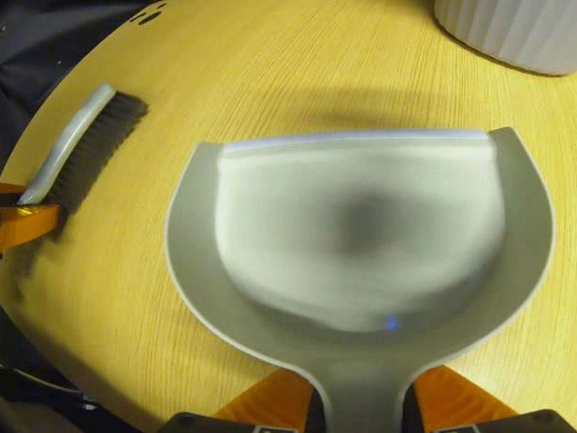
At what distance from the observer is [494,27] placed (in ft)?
0.504

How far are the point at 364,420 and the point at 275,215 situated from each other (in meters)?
0.135

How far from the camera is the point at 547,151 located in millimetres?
157

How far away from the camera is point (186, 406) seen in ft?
0.539

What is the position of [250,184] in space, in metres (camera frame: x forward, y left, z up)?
(0.193, 0.025, 0.023)

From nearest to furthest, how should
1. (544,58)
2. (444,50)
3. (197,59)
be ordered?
(544,58)
(444,50)
(197,59)

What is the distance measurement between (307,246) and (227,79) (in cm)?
20.6

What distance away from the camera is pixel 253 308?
16.4 cm

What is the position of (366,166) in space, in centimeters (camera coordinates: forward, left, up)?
(17.3, -4.6, 3.4)

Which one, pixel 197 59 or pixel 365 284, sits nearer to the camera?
pixel 365 284

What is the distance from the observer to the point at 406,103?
203 millimetres

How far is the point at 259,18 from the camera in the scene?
0.300m

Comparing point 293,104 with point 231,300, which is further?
point 293,104

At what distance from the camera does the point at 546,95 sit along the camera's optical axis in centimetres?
17.0

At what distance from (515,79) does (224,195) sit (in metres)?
0.269

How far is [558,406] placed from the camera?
0.094 metres

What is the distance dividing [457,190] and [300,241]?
0.329 ft

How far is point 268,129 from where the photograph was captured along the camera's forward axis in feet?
0.735

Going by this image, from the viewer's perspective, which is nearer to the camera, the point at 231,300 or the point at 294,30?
the point at 231,300

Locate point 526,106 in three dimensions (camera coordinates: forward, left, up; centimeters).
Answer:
(17.3, -18.8, 10.9)

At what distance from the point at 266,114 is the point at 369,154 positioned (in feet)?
0.340

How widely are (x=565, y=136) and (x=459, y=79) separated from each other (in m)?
0.106

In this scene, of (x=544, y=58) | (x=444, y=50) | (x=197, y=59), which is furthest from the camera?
(x=197, y=59)
